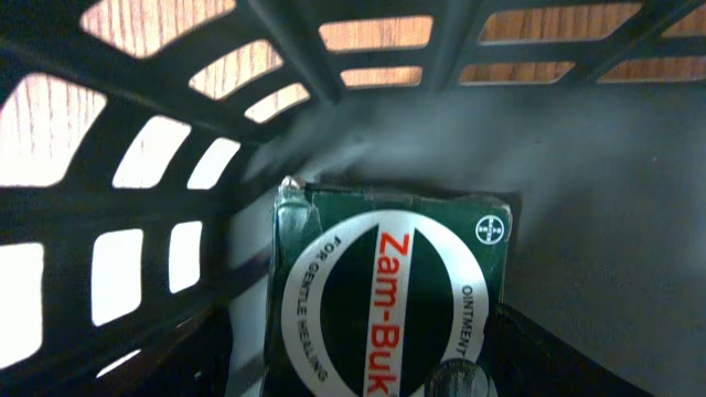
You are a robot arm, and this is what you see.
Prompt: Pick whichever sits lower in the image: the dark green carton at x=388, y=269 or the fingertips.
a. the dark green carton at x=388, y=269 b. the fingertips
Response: b

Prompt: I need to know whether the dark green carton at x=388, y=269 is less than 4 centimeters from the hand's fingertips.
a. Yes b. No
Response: a

